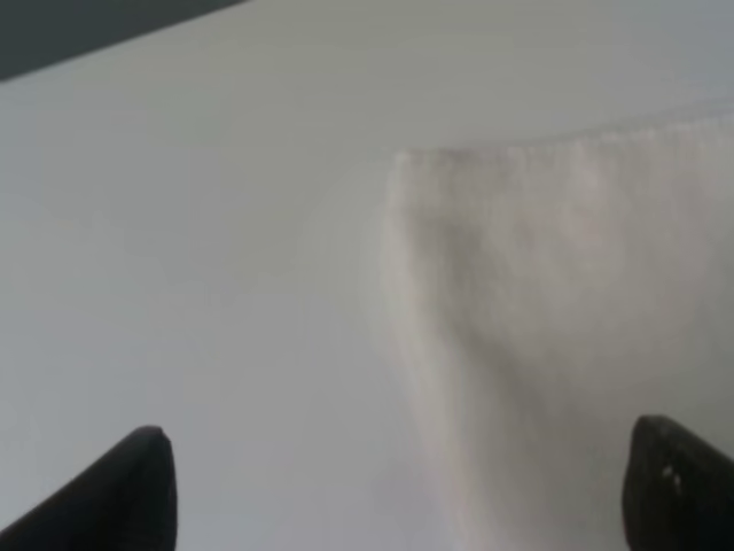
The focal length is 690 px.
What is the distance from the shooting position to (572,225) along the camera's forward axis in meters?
0.232

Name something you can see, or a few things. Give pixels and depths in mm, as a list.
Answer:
- desk (194,231): 242 mm

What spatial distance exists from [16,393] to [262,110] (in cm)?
12.8

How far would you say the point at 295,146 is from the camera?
255 mm

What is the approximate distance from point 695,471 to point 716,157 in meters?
0.177

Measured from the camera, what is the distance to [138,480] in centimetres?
10.5

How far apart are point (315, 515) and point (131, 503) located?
0.349ft

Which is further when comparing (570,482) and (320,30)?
(320,30)

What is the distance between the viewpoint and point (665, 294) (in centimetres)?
22.1

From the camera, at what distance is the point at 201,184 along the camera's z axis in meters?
0.250

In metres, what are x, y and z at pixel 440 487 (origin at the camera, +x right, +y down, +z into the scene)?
(0.019, 0.060, 0.201)

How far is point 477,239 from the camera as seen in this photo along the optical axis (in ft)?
0.755

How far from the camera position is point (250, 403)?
216 mm

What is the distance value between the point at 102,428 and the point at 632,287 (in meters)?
0.171

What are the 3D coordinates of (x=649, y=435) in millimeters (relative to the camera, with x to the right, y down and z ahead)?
(44, 25, 112)

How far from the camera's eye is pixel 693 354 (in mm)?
213
